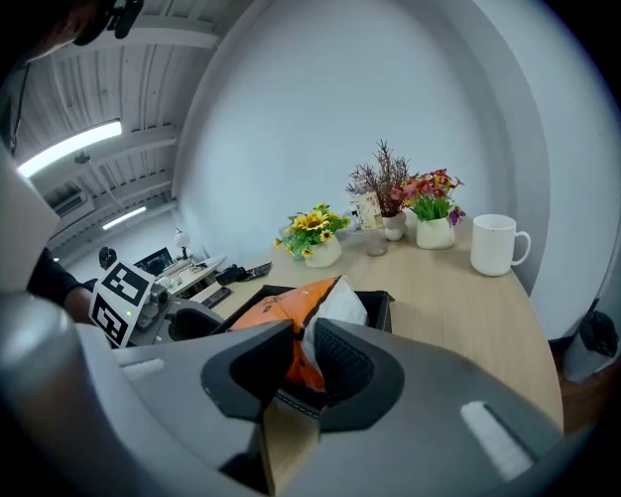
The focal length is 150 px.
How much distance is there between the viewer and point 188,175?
6.348 feet

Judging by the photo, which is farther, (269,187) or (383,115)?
(269,187)

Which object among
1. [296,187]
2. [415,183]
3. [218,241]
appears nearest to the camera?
[415,183]

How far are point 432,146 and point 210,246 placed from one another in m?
3.362

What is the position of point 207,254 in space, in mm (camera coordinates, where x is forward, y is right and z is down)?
(3061, -2384, 145)

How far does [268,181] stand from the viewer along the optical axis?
43.77 inches

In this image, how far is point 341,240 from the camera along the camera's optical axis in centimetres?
61.3

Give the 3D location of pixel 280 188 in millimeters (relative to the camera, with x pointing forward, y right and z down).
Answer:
(1082, -231, -456)

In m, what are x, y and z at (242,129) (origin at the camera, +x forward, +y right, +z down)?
(0.996, -0.574, -1.012)

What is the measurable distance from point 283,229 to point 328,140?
0.598 meters

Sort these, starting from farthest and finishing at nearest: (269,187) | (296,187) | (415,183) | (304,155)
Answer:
(269,187) > (296,187) > (304,155) > (415,183)

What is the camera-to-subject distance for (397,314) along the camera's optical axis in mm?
210

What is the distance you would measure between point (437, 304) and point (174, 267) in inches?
128.20

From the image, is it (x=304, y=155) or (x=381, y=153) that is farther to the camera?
(x=304, y=155)

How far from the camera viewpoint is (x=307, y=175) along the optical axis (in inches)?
35.64

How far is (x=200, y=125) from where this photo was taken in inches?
49.26

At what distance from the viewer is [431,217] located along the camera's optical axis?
30.3 cm

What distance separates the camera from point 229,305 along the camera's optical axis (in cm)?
42.1

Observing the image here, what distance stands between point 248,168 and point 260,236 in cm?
67.9

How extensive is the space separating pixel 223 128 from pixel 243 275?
150.1 centimetres

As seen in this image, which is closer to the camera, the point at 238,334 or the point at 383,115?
the point at 238,334

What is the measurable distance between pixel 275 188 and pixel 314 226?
851 mm

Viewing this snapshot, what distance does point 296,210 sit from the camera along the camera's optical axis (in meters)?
1.097
